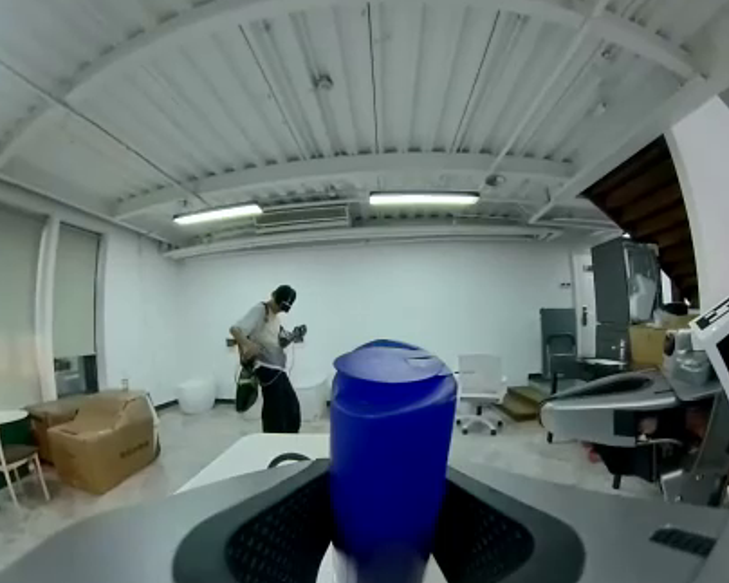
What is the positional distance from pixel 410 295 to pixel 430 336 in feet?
2.27

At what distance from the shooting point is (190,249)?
156.38 inches

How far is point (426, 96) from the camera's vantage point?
1.92 metres

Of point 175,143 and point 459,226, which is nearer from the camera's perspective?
point 175,143

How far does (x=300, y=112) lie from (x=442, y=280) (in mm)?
2931

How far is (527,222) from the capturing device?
3.62m

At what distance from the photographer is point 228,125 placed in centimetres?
208.6

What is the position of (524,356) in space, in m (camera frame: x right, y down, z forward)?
(2.509, 0.980, 3.812)

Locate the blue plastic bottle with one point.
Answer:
[390,439]

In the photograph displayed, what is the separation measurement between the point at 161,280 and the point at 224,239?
129.9cm

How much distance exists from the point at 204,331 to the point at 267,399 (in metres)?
2.81

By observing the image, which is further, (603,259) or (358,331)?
(358,331)

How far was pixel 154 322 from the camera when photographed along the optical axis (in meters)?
3.75

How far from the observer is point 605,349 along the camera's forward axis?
7.517 ft

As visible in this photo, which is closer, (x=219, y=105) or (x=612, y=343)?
(x=219, y=105)

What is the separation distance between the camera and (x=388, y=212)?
13.422 feet

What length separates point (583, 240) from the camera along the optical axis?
399.6 cm

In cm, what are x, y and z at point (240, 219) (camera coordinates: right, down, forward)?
(-184.4, -110.7, 389.8)
